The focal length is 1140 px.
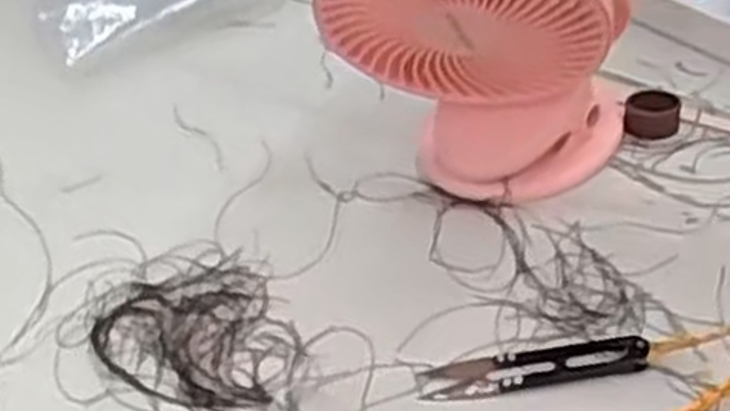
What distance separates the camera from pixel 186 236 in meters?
0.605

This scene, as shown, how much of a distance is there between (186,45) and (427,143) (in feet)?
0.653

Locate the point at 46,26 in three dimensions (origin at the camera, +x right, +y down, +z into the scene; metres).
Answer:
(-0.200, -0.113, 0.725)

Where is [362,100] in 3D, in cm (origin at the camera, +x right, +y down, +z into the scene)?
(-0.1, -6.2, 66.4)

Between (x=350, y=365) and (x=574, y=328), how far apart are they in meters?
0.106

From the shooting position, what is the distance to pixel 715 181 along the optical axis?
58.8cm

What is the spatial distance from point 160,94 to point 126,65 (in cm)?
3.2

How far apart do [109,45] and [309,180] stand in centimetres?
17.7

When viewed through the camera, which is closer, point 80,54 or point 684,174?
point 684,174

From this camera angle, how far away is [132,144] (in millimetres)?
659

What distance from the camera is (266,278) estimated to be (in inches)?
22.73

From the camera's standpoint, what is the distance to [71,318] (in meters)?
0.566

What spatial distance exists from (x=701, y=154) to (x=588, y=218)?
88 mm

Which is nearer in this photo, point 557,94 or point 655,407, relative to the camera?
point 655,407

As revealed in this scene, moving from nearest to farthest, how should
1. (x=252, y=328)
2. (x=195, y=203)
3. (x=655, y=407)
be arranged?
(x=655, y=407) → (x=252, y=328) → (x=195, y=203)

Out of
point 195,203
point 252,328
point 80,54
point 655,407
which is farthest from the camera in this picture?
point 80,54

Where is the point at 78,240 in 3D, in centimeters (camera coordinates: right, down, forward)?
(-15.1, 1.8, 61.3)

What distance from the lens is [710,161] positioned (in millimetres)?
601

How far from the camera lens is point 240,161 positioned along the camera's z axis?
0.645 m

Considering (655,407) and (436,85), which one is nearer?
(655,407)

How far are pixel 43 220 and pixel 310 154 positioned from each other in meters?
0.148

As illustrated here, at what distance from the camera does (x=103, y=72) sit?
2.292 feet

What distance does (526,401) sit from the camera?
1.642 ft
